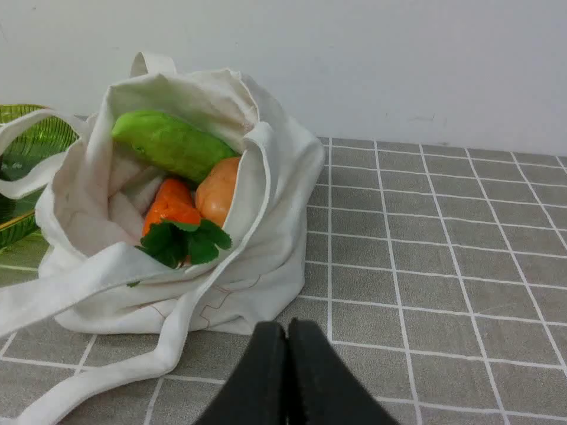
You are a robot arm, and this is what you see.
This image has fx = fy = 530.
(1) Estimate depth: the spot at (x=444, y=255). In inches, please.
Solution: Estimated at 17 inches.
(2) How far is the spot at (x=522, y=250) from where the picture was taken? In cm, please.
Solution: Roughly 45 centimeters from the viewpoint.
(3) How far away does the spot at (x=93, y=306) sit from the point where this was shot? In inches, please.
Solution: 12 inches, roughly.
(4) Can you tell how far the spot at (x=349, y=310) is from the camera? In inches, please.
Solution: Roughly 14 inches.
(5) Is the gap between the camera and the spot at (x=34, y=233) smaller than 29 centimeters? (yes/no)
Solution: no
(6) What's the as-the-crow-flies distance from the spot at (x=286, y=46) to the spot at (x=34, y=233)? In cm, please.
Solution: Approximately 30 centimeters.
